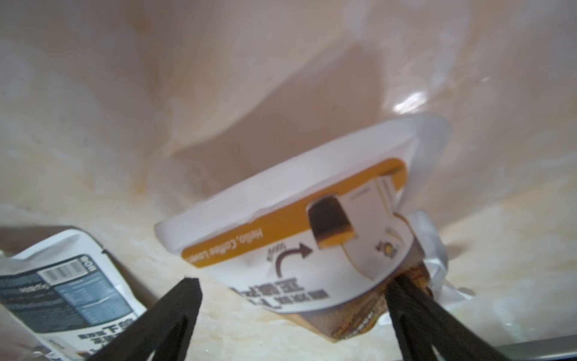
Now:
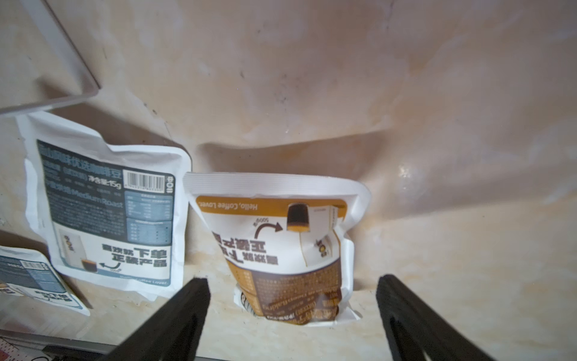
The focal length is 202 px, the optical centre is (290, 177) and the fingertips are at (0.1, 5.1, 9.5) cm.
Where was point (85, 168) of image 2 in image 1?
[10, 284]
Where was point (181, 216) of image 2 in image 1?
[121, 284]
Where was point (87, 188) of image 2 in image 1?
[27, 299]
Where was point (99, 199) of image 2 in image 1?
[42, 303]
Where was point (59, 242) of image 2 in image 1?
[51, 346]
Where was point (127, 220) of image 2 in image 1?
[77, 309]
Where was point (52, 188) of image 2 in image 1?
[10, 309]
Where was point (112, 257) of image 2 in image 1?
[93, 342]
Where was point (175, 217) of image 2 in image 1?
[117, 287]
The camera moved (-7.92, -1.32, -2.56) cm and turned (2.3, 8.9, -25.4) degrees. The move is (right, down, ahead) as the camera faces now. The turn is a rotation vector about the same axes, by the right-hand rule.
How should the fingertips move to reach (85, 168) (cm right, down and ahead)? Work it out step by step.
Same point in image 1: (10, 284)
Lens distortion: small
Without the rotation = (10, 284) rotated by (-2.3, -8.9, 25.4) degrees = (-144, 147)
Parallax in x = -144 − 85 = -229 px
Pixels from centre = -144 − 290 = -434 px
Depth = (focal length × move right − pixels from centre × move ahead) / parallax = (202 × (-7.92) − (-434) × (-2.56)) / (-229) = (-1599.84 − 1111.04) / (-229) = -2710.88 / (-229) = 11.8 cm
Right of the camera = (x − centre x) × depth / focal length = (85 − 290) × 11.8 / 202 = -12.0 cm
Down from the camera = (y − centre y) × depth / focal length = (168 − 177) × 11.8 / 202 = -0.5 cm
From the fingertips = (right, down, depth) − fingertips = (-12.0, -0.5, 11.8) − (0.1, 5.1, 9.5) = (-12.1, -5.6, 2.3) cm
Would the fingertips close on that exact spot? no
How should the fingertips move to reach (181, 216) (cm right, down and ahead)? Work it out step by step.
Same point in image 1: (121, 284)
Lens distortion: small
Without the rotation = (121, 284) rotated by (-2.3, -8.9, 25.4) degrees = (16, 207)
Parallax in x = 16 − 181 = -165 px
Pixels from centre = 16 − 290 = -274 px
Depth = (focal length × move right − pixels from centre × move ahead) / parallax = (202 × (-7.92) − (-274) × (-2.56)) / (-165) = (-1599.84 − 701.44) / (-165) = -2301.28 / (-165) = 13.9 cm
Right of the camera ≈ -7.5 cm
Down from the camera ≈ 2.5 cm
From the fingertips = (right, down, depth) − fingertips = (-7.5, 2.5, 13.9) − (0.1, 5.1, 9.5) = (-7.6, -2.6, 4.4) cm
Would the fingertips close on that exact spot? no
